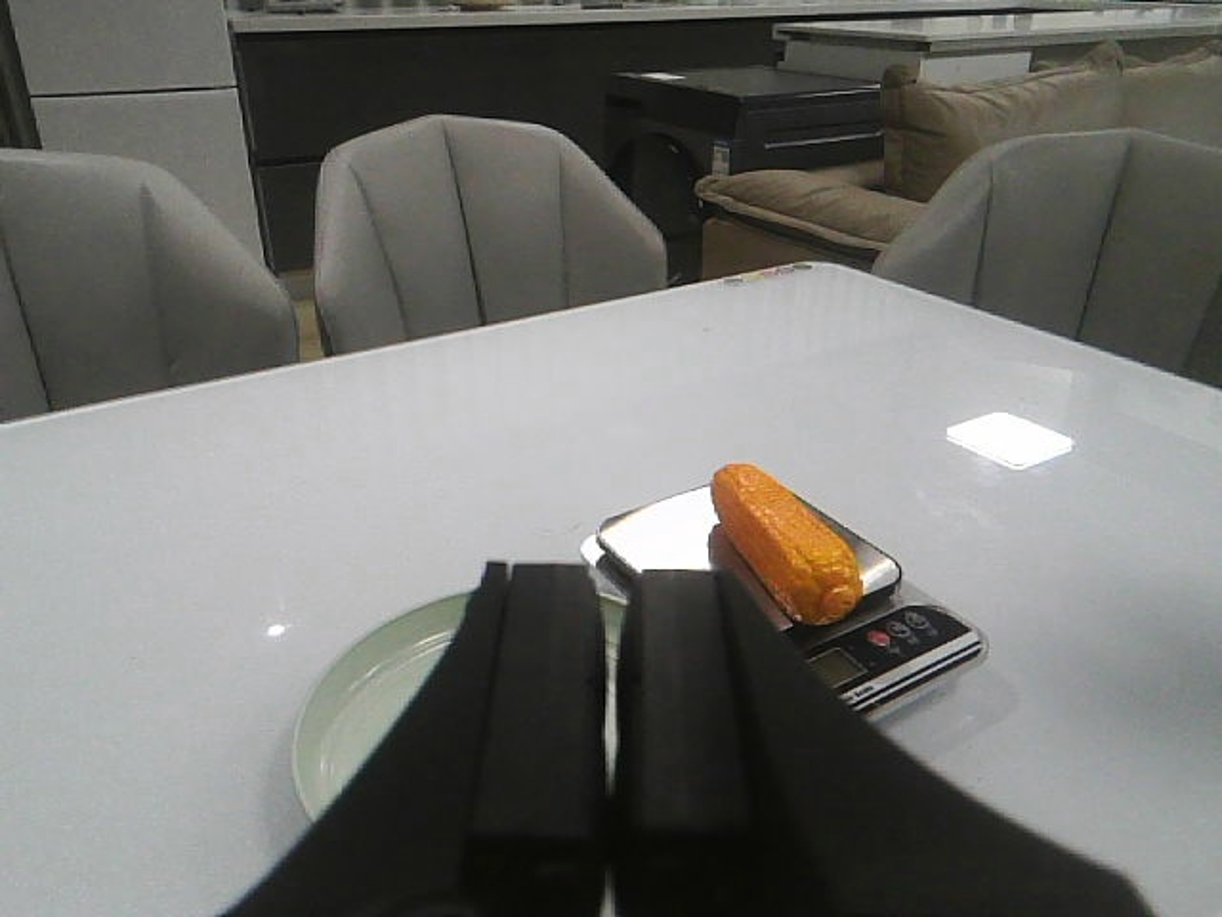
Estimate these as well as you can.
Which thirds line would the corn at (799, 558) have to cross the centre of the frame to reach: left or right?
left
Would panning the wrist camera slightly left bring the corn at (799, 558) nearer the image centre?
no
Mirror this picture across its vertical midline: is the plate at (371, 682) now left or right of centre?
right
